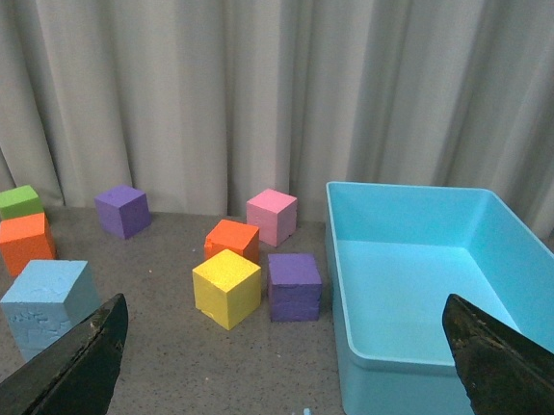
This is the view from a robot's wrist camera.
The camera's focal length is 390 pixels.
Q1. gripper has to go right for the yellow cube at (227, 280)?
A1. Nope.

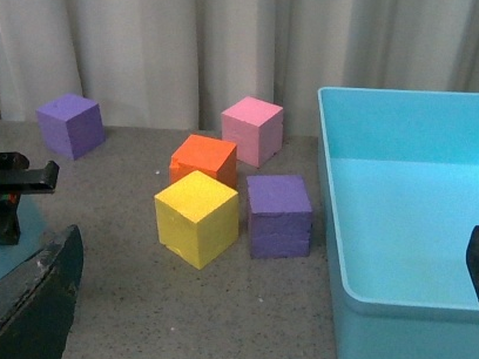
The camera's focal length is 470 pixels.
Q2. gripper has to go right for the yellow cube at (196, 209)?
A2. Nope.

